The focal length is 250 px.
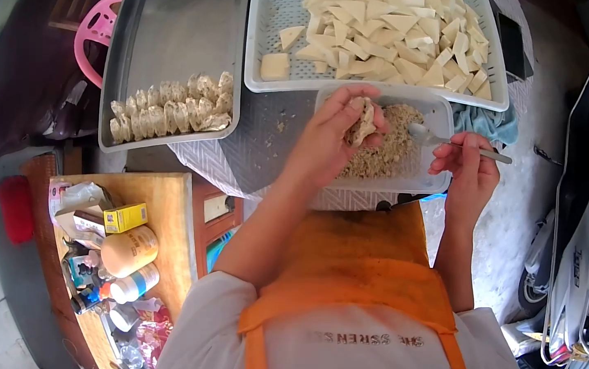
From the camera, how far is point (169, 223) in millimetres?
614

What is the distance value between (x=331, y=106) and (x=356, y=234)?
8.67 inches

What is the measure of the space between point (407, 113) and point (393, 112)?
2.4 cm

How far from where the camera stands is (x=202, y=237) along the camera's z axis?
0.719m

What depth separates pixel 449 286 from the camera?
30.1 cm

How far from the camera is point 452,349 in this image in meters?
0.167

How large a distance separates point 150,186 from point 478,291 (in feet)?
5.208

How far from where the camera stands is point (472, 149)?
0.232 m

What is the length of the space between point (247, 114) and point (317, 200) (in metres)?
0.190

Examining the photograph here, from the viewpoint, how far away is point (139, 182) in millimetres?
613

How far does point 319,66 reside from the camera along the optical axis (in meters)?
0.393

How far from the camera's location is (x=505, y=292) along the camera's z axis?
97.4 centimetres

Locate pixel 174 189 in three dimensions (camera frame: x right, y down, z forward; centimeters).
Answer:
(-31.0, 0.8, 60.1)

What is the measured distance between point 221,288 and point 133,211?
1.388 feet

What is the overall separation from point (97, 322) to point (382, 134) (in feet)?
4.037

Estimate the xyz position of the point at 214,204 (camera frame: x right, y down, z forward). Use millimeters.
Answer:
(-288, 69, 874)

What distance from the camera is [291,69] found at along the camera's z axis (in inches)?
15.88

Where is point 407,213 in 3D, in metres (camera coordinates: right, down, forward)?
(0.226, 0.055, 0.466)
